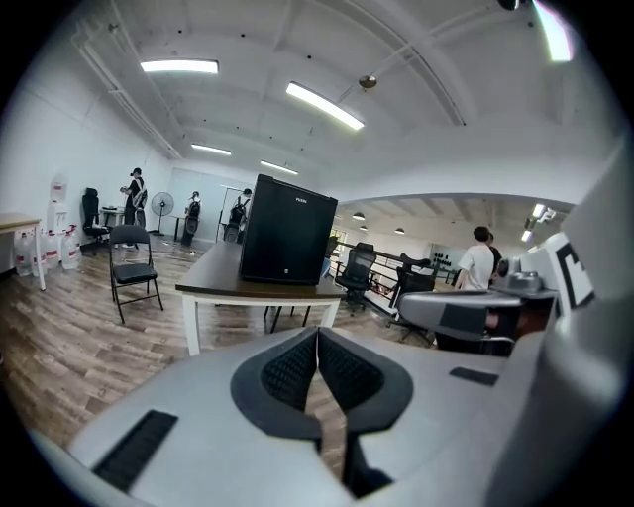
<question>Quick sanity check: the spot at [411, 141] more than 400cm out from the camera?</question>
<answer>no</answer>
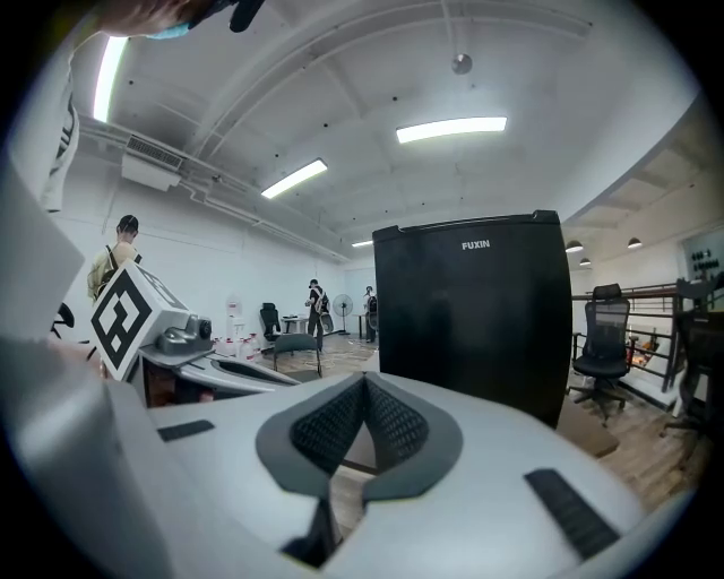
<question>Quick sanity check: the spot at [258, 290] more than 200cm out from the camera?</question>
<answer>yes</answer>
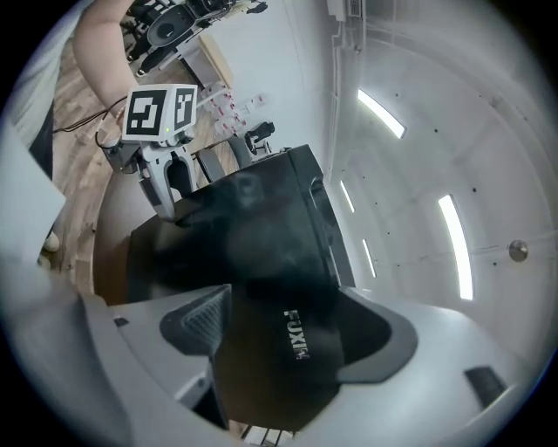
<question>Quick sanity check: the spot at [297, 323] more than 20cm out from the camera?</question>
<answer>no</answer>
